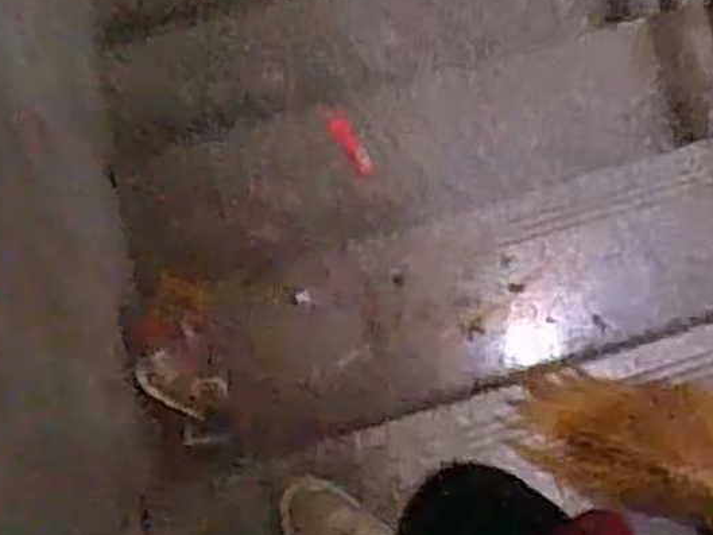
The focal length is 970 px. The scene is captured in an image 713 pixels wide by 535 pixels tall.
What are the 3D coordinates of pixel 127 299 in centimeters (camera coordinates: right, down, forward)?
(-31.1, 4.4, 136.0)

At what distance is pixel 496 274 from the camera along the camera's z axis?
4.429 ft

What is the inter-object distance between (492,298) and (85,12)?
707 millimetres

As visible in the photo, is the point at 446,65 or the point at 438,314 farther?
the point at 446,65

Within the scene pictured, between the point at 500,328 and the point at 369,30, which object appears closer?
the point at 500,328

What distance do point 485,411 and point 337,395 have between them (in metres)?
0.267

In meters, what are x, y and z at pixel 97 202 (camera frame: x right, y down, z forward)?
(-0.351, -0.088, 1.362)

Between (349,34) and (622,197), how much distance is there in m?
0.543

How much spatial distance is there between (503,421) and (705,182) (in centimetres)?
46.7

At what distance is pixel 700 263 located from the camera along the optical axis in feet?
4.462

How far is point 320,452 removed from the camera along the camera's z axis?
1.197 meters

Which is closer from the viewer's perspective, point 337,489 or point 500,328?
point 337,489

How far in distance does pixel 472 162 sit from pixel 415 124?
0.110 m

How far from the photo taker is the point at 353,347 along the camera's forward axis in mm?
1382

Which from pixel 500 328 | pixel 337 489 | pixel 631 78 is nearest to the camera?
pixel 337 489

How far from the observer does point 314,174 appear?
1581mm

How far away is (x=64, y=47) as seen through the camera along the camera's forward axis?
1425 millimetres

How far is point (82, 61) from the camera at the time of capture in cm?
145.8

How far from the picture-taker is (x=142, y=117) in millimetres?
1517

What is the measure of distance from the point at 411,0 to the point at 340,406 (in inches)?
27.05

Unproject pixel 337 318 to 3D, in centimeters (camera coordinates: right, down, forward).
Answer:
(-2.6, 7.3, 138.7)

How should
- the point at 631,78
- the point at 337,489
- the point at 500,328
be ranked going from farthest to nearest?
the point at 631,78 → the point at 500,328 → the point at 337,489

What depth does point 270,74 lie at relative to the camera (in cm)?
157.1
